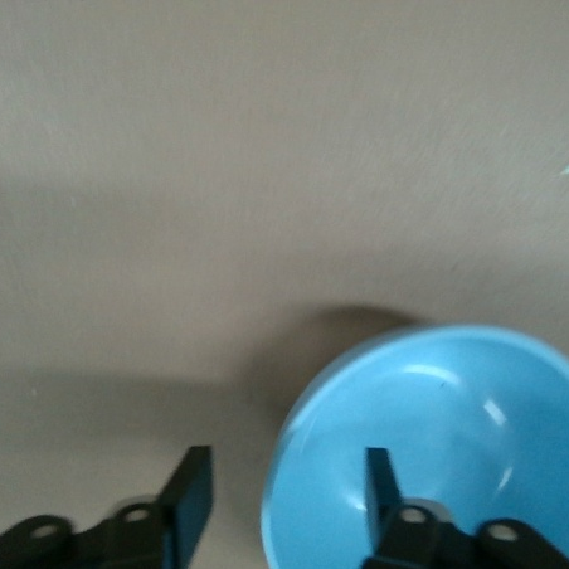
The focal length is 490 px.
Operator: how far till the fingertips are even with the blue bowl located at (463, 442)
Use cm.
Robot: Roughly 4.8 cm.
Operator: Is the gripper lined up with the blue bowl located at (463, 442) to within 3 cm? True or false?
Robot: False.
